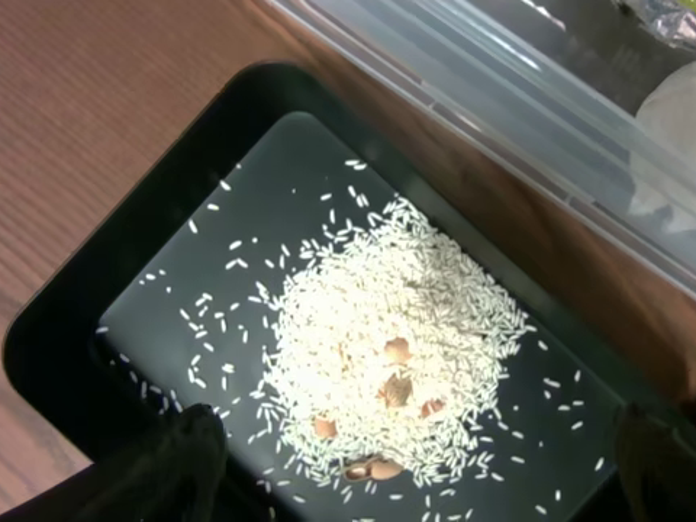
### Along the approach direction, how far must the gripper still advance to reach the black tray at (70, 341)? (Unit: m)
0.121

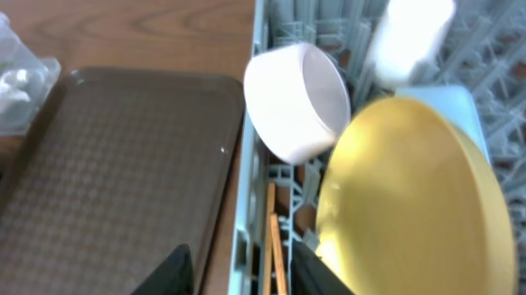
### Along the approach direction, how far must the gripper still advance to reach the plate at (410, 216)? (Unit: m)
0.084

